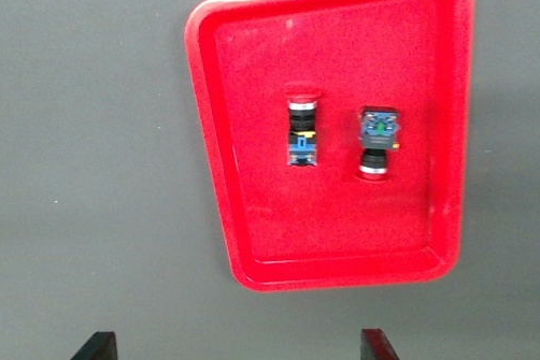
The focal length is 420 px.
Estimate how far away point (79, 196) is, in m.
0.510
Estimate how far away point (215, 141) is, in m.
0.444
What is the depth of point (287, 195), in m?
0.492
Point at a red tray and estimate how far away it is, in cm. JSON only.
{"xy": [242, 153], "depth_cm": 47.4}
